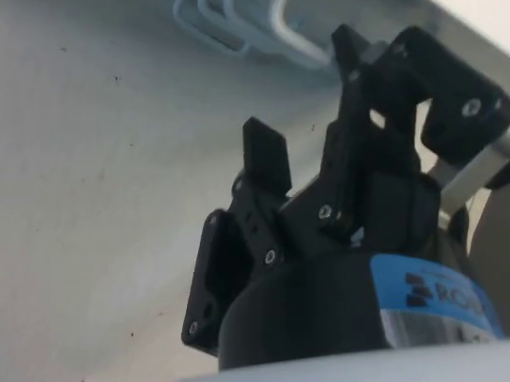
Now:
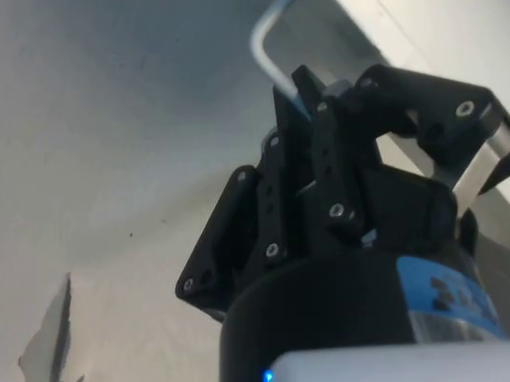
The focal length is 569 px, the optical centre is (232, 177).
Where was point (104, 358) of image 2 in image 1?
out of view
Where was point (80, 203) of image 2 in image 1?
[75, 316]
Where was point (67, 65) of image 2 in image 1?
[29, 196]
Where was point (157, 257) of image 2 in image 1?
[163, 347]
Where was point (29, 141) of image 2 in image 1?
[12, 272]
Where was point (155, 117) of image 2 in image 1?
[127, 221]
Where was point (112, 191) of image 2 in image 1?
[103, 297]
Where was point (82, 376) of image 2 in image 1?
out of view
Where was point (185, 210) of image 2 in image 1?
[180, 298]
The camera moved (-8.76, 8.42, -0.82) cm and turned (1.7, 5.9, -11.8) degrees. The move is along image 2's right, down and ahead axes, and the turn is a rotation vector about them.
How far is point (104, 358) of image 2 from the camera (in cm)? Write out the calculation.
In image 1: out of view, so can't triangulate
Depth by eye: about 58.7 cm
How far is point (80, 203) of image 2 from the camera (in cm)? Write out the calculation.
In image 1: (75, 316)
Lens distortion: small
Without the rotation = (75, 316) rotated by (-1.7, -5.9, 11.8) degrees = (-20, 297)
Shift in x = -20 - 80 = -100 px
Pixels from centre = -20 - 232 = -252 px
Depth = (focal length * move right - pixels from centre * move ahead) / shift = (569 * (-8.76) - (-252) * (-0.82)) / (-100) = (-4984.44 - 206.64) / (-100) = -5191.08 / (-100) = 51.9 cm
